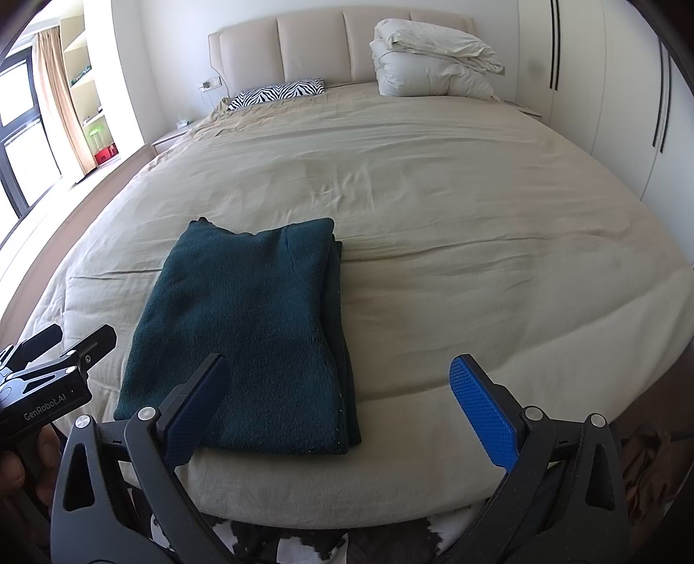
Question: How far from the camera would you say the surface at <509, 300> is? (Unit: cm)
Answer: 28.6 centimeters

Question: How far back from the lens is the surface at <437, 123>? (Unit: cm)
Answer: 76.5 centimeters

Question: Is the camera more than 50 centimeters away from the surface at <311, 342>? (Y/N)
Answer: N

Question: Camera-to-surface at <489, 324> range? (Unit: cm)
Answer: 26.8 centimeters

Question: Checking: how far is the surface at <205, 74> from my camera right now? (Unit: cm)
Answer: 139.4 centimeters

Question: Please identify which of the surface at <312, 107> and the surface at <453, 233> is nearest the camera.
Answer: the surface at <453, 233>

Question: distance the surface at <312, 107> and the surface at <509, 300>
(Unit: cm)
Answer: 118.1 centimeters

